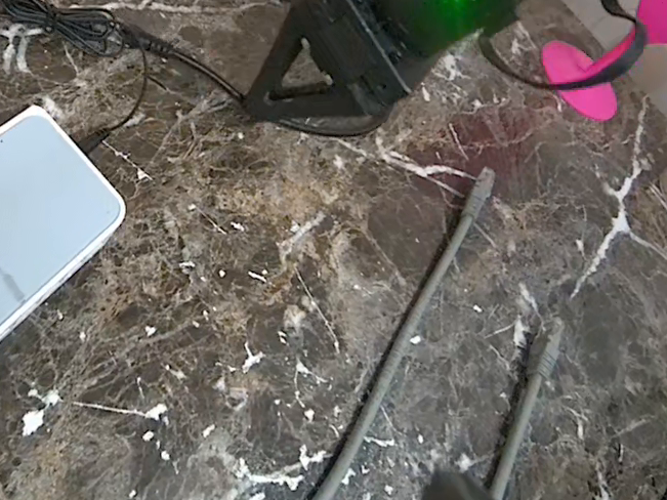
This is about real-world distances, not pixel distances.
The straight-line distance between the spot at (635, 272) and the spot at (79, 52) is 41.4 cm.
From the look of it, the spot at (496, 251) is 48.9 cm from the camera.
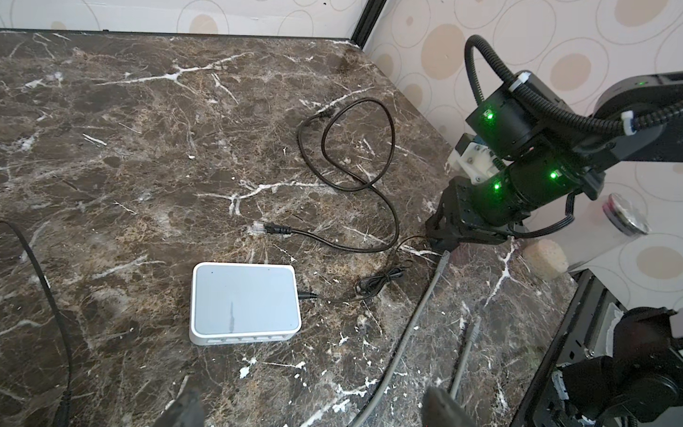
The straight-line distance between the thin black lead at (373, 282) and the white switch at (244, 302) is 17.4 cm.
From the look of it, the thin black lead at (373, 282) is 40.6 cm from the camera.
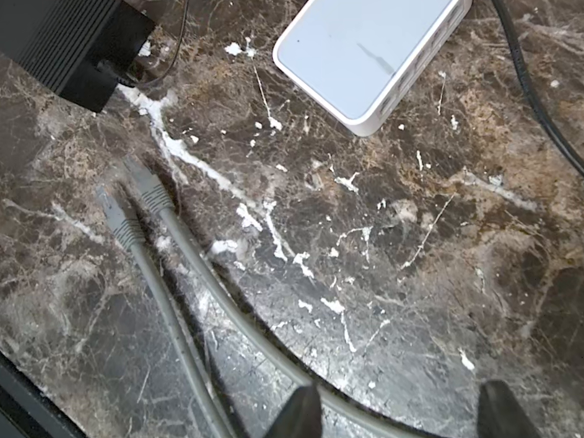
The straight-line distance between the counter at (449, 251) and the white switch at (372, 19) is 12.2 cm.
From the look of it, the white switch at (372, 19) is 20.9 cm from the camera.
